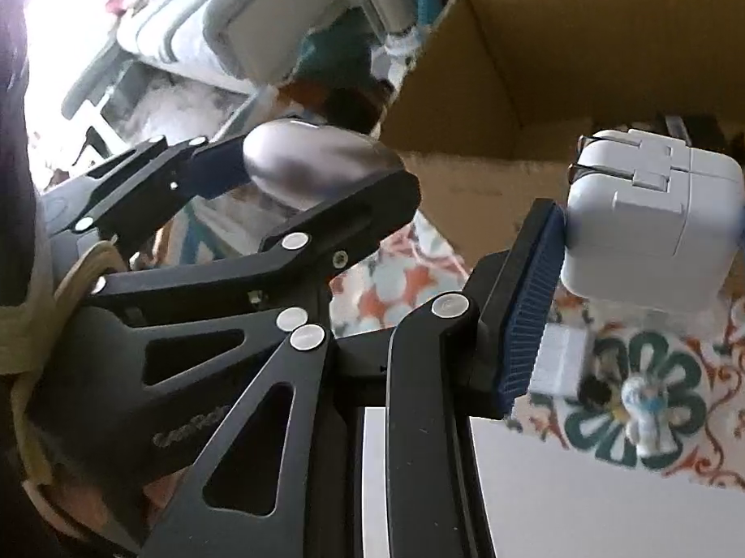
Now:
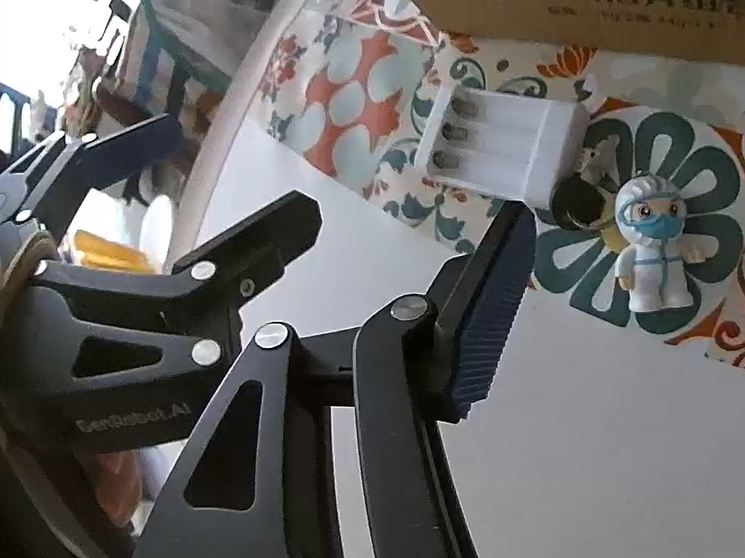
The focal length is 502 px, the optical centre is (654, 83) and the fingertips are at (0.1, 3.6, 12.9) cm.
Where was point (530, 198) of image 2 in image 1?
[562, 391]
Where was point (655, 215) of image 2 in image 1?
[649, 398]
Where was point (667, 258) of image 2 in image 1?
[659, 423]
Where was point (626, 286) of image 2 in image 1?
[633, 442]
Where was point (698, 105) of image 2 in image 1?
[668, 325]
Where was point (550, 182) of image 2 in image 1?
[576, 381]
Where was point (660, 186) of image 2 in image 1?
[649, 380]
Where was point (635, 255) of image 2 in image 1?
[638, 423]
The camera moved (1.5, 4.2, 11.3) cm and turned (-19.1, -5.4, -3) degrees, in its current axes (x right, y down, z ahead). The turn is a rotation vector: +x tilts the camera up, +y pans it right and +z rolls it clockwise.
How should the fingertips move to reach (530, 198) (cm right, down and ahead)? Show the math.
In image 1: (562, 391)
Lens distortion: too large to triangulate
Depth by eye ~ 19.6 cm
Right of the camera ~ -5.1 cm
Down from the camera ~ 4.7 cm
Offset = (right, down, depth) - fingertips = (-5.1, 4.7, 19.6) - (0.1, 3.6, 12.9) = (-5.2, 1.1, 6.7) cm
Between the fingers? no
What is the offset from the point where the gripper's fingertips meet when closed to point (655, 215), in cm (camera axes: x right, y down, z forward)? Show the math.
In image 1: (649, 398)
Lens distortion: too large to triangulate
Depth by eye ~ 17.5 cm
Right of the camera ~ 0.0 cm
Down from the camera ~ 4.8 cm
Offset = (right, down, depth) - fingertips = (0.0, 4.8, 17.5) - (0.1, 3.6, 12.9) = (-0.1, 1.2, 4.6) cm
Between the fingers? no
